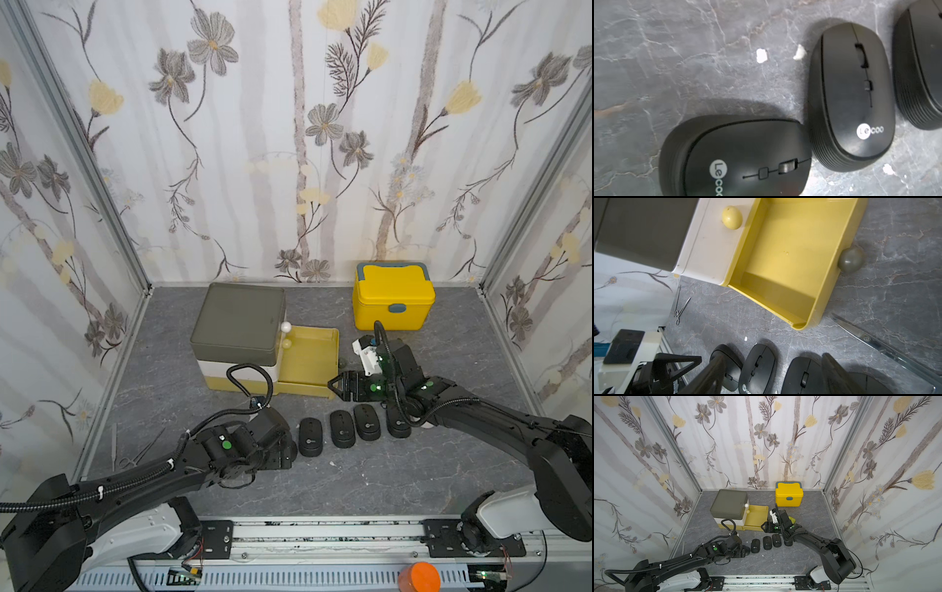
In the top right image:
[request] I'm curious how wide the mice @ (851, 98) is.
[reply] 0.06m
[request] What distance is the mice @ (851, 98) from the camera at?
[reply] 0.13m
